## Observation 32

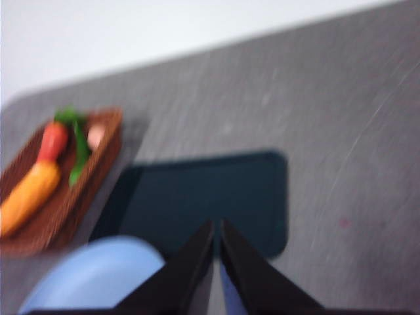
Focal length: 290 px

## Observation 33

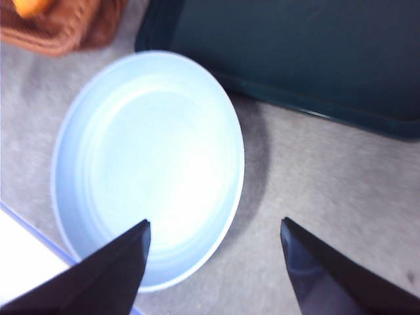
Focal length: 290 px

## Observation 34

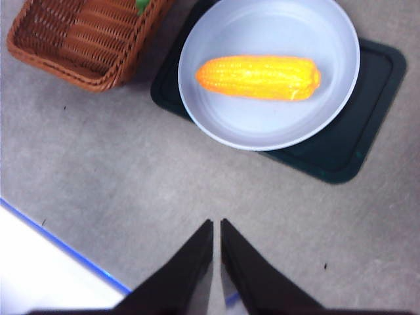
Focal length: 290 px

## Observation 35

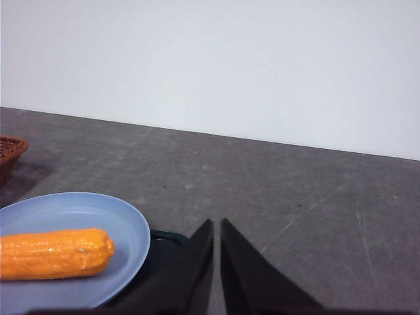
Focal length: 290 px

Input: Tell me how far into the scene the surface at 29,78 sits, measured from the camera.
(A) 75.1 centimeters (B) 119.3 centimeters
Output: (A)
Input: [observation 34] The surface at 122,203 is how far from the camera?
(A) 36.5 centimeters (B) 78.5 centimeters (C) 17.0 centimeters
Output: (A)
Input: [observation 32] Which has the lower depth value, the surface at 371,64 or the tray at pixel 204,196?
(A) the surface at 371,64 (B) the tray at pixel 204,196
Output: (B)
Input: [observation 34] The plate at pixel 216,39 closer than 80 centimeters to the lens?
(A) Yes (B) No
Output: (A)
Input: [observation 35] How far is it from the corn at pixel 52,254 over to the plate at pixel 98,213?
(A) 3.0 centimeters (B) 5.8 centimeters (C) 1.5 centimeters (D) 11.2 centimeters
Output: (D)
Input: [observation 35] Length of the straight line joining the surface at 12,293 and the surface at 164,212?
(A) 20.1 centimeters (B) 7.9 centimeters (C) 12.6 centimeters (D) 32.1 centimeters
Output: (A)
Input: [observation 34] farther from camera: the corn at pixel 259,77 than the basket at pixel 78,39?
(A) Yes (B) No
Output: (B)
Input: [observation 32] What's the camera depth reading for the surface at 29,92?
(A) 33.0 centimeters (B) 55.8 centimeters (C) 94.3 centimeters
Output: (C)
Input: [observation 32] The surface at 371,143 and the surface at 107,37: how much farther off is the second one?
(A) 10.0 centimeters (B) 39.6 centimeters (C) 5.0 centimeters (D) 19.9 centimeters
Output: (B)
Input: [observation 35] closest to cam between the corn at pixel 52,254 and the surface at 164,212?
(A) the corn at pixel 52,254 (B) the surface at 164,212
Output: (A)
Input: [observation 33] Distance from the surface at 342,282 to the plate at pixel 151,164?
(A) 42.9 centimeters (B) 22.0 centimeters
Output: (B)
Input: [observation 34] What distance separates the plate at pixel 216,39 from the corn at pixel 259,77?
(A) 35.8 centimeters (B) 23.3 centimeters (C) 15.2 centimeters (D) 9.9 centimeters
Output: (D)
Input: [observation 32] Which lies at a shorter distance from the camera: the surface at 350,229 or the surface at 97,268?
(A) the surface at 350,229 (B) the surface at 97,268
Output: (A)
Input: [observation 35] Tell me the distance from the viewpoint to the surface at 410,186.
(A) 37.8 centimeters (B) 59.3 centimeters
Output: (B)
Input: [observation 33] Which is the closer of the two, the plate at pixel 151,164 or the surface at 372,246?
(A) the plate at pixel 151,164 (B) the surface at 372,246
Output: (B)
